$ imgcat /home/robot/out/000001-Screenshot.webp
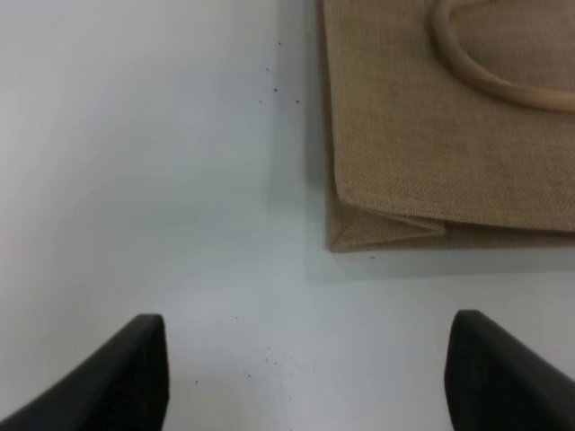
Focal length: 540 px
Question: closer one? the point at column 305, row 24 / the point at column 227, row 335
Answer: The point at column 227, row 335.

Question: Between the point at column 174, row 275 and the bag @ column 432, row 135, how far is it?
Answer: 20.6 centimetres.

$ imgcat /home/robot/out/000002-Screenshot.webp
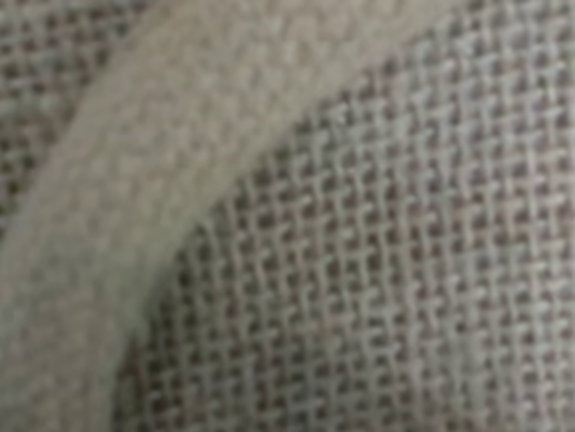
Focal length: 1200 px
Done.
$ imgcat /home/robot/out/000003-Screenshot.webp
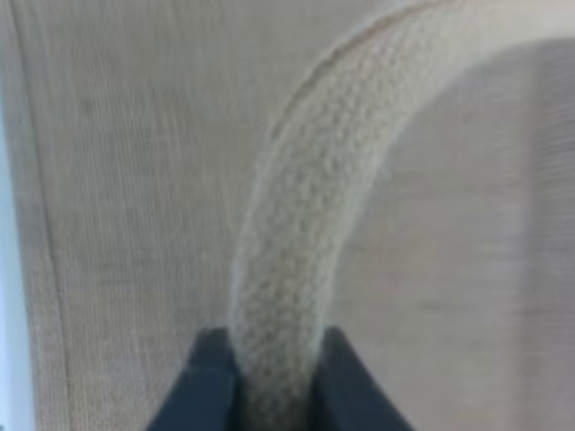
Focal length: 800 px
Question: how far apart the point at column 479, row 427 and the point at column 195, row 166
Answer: 17.2 centimetres.

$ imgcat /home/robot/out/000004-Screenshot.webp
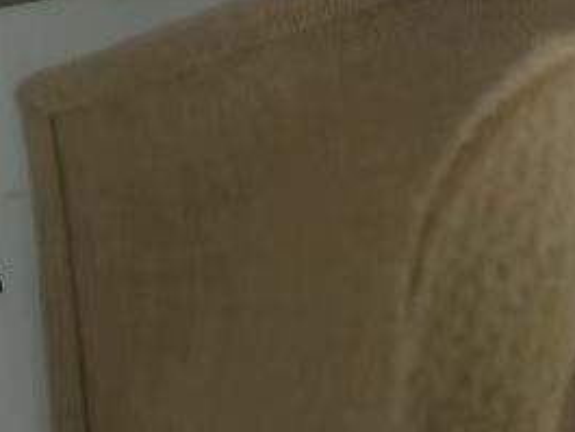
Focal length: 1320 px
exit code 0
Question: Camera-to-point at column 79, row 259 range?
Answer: 49.8 centimetres.

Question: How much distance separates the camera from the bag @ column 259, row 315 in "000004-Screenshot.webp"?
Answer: 44.2 centimetres.

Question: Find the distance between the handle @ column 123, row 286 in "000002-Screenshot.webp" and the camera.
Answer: 10.6 centimetres.

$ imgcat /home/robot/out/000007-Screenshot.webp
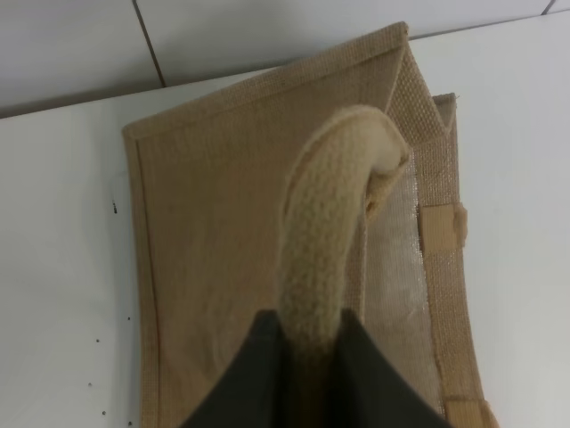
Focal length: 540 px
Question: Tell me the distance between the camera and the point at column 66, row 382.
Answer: 47.6 centimetres.

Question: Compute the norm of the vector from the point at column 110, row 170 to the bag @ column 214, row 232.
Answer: 14.5 centimetres.

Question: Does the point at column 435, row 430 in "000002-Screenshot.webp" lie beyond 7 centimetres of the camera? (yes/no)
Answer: Yes.

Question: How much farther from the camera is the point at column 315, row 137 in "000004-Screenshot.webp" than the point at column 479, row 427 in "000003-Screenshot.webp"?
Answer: 7.5 centimetres.

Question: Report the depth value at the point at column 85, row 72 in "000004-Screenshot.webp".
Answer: 50.2 centimetres.

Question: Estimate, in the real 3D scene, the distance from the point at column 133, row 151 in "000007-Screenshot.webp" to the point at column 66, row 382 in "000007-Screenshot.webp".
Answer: 21.1 centimetres.

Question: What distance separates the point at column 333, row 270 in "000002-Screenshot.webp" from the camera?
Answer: 11.0 centimetres.

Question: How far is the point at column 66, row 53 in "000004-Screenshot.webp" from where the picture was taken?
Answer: 55.1 centimetres.

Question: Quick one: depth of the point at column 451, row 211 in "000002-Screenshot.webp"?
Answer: 11.0 centimetres.

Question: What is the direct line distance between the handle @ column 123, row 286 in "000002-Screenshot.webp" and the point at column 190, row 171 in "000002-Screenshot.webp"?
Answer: 1.2 centimetres.

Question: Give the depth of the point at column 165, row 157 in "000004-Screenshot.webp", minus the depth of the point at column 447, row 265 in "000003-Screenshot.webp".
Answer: 11.9 centimetres.

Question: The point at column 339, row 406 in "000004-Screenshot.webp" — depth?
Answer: 41.8 centimetres.

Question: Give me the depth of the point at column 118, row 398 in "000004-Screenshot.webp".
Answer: 47.8 centimetres.

